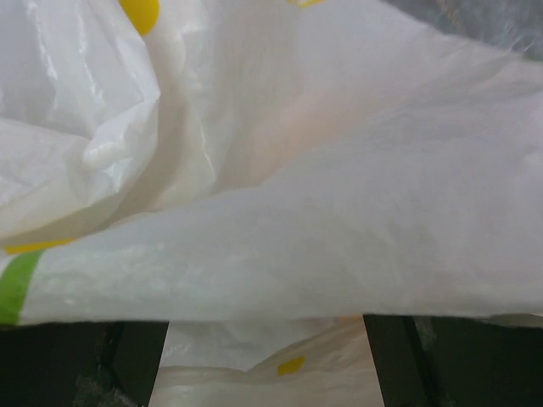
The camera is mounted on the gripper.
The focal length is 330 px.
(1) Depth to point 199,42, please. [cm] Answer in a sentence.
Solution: From the viewpoint of this photo, point 199,42 is 17.9 centimeters away.
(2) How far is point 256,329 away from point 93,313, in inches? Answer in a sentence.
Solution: The vector from point 256,329 to point 93,313 has a length of 4.8 inches.
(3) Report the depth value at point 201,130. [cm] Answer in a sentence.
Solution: Point 201,130 lies at roughly 18.5 centimeters from the camera.
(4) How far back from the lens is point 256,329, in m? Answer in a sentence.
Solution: Looking through the camera, point 256,329 is about 0.185 meters away.
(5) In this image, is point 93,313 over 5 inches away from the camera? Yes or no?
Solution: No.
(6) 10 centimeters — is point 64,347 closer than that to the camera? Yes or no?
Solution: Yes.
